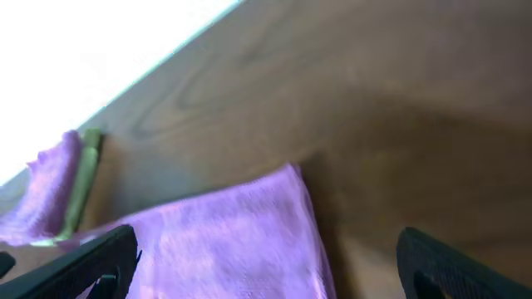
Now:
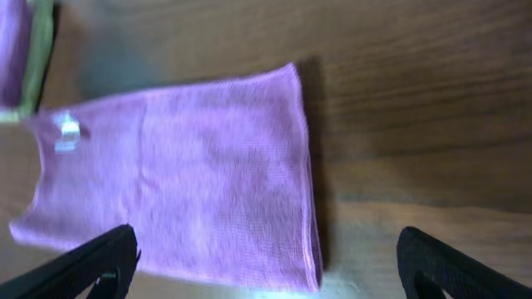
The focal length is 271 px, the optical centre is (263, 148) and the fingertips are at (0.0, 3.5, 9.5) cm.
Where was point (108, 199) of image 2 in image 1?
out of view
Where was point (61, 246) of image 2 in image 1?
out of view
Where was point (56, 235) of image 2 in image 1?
out of view
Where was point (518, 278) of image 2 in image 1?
out of view
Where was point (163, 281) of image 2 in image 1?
out of view
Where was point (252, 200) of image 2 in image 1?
out of view
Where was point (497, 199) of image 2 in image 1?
out of view
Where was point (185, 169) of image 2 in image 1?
[199, 290]
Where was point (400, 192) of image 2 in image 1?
out of view
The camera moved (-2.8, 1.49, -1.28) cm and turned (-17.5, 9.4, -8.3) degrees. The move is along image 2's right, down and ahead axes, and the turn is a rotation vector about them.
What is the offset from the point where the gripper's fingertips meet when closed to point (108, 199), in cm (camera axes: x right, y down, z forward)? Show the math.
Same point in image 1: out of view, so can't triangulate
Depth ≈ 24.9 cm
Right of the camera ≈ -14.4 cm
Down from the camera ≈ 4.8 cm
Offset = (right, down, depth) − fingertips = (-14.4, 4.8, 24.9) − (0.0, 3.5, 9.5) = (-14.4, 1.3, 15.4) cm
Would the fingertips close on that exact spot? no
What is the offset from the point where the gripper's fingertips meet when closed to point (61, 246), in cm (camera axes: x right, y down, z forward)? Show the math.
Same point in image 1: out of view, so can't triangulate
Depth ≈ 25.7 cm
Right of the camera ≈ -19.4 cm
Down from the camera ≈ 9.4 cm
Offset = (right, down, depth) − fingertips = (-19.4, 9.4, 25.7) − (0.0, 3.5, 9.5) = (-19.4, 5.9, 16.2) cm
Would the fingertips close on that exact spot? no
